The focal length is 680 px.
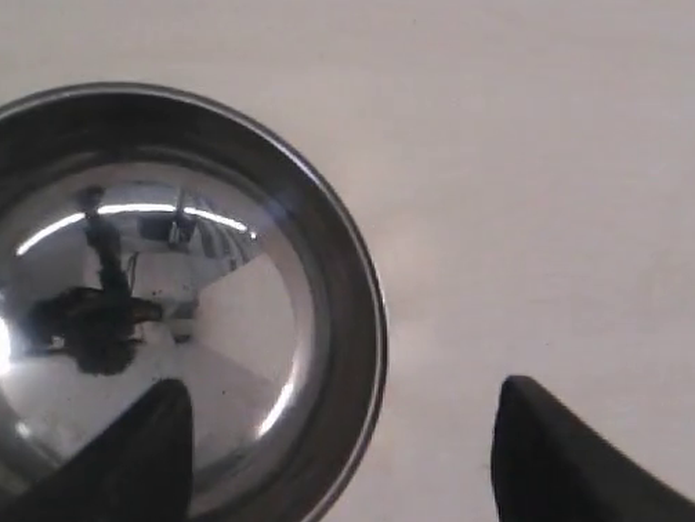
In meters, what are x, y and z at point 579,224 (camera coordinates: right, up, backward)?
(0.084, 0.013, -0.246)

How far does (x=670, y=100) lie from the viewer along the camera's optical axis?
0.245 metres

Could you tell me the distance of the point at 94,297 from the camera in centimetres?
19.8

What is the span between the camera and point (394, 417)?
24.7cm

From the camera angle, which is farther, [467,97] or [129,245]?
[467,97]

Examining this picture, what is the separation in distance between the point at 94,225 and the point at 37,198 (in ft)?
0.052

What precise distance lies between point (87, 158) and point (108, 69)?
7.3cm

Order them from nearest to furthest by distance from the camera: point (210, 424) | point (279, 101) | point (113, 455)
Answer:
point (113, 455), point (210, 424), point (279, 101)

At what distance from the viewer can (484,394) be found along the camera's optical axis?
0.813 feet

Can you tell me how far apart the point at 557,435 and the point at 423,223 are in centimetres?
15.4

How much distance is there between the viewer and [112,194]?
184 millimetres

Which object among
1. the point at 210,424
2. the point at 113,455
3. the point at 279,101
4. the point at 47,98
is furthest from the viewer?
the point at 279,101

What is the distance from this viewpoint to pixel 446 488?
24.9cm

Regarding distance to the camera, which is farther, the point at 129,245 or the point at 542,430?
the point at 129,245

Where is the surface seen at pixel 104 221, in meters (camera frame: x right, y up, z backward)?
(-0.067, 0.011, -0.189)

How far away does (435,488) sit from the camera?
0.249 meters

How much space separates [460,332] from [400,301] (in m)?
0.025

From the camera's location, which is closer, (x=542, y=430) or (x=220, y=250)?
(x=542, y=430)

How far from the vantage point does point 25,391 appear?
0.667 ft

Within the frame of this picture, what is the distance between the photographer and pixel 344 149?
0.796 ft

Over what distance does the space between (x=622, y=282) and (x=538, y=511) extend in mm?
167

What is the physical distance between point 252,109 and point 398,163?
2.19 inches

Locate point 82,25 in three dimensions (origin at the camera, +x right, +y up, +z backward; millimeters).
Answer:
(-93, 83, -239)
